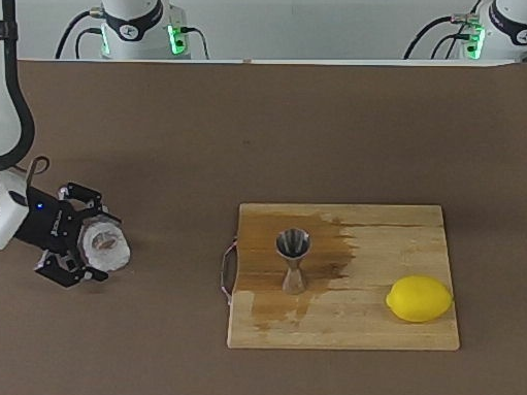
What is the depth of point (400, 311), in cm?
89.8
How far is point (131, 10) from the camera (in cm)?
126.3
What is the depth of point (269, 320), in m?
0.911
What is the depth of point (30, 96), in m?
1.185
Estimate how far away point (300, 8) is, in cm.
193.8
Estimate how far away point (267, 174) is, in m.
1.087
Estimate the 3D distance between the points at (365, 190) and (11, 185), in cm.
54.0
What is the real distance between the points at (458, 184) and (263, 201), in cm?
33.3
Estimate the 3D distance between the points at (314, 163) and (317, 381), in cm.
38.1
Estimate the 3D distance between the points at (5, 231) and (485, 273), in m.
0.683
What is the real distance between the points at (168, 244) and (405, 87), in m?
0.538
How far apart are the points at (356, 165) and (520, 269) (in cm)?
32.0
